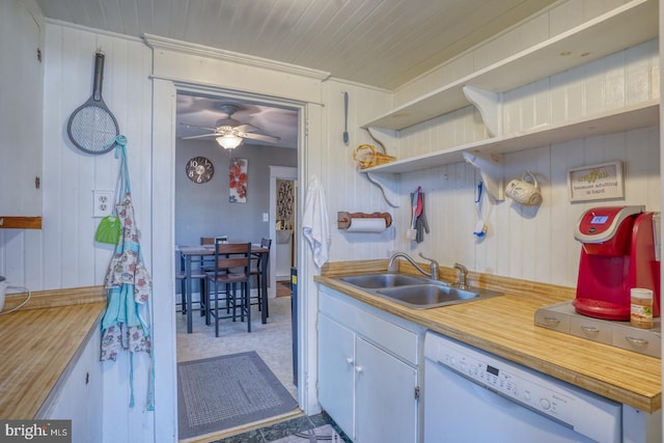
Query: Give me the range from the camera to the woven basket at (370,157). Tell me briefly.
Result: 2.74 m.
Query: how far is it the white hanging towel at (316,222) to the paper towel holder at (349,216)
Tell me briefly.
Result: The distance is about 0.25 m.
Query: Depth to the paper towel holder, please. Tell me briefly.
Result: The camera is 2.70 m from the paper towel holder.
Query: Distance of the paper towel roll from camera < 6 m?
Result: yes
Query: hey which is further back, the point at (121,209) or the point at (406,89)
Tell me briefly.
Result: The point at (406,89) is further.
